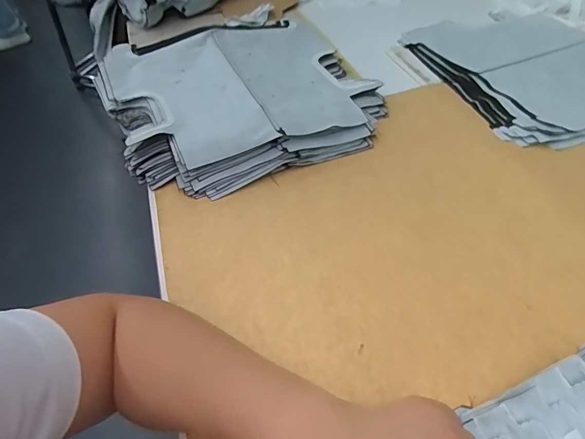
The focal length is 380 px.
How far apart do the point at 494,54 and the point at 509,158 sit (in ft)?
0.87

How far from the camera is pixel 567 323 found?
1.177 feet

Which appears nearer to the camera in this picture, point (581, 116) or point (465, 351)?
point (465, 351)

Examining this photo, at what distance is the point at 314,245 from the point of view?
418mm

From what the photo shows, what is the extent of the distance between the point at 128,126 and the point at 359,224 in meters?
0.38

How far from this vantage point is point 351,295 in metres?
0.38

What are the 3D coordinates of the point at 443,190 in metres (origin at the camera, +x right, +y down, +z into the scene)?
(0.188, -0.036, 0.474)

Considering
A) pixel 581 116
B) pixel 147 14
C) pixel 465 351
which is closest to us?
pixel 465 351

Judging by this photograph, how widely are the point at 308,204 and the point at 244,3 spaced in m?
0.70

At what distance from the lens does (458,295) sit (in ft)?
1.25

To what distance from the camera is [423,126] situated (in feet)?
1.85

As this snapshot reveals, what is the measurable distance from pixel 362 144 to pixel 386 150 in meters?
0.04

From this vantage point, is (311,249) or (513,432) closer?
(513,432)

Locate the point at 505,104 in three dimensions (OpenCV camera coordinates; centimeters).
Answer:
(32.2, -17.4, 57.8)

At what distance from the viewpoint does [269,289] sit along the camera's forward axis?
0.39 m

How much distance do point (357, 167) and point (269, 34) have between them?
1.059 feet

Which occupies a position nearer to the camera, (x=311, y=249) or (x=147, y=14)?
(x=311, y=249)

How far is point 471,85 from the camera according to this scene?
24.64 inches

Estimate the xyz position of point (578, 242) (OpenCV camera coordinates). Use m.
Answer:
(0.312, 0.026, 0.417)

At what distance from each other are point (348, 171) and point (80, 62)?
227.9 cm

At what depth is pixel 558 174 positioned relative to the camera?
0.49m

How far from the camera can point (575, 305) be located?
37.0 cm

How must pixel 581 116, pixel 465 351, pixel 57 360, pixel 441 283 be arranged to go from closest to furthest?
pixel 57 360
pixel 465 351
pixel 441 283
pixel 581 116
